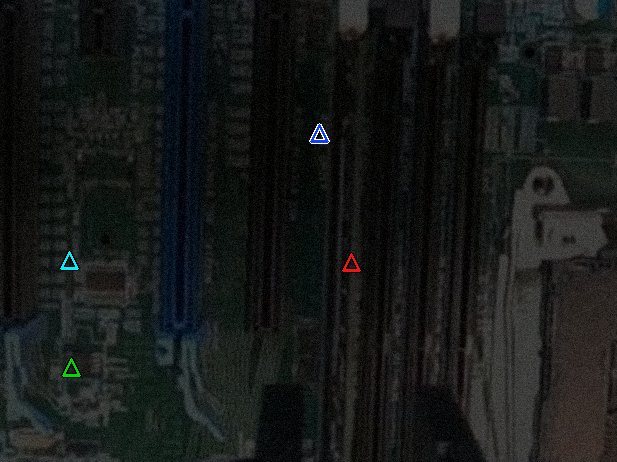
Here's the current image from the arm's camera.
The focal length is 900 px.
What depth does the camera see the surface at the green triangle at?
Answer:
22.5 centimetres
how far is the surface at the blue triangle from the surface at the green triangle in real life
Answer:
8.5 centimetres
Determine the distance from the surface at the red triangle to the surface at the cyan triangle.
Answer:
7.0 centimetres
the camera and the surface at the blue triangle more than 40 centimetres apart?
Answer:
no
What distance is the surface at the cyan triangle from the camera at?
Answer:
22.2 centimetres
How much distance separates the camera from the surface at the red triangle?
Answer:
22.3 centimetres
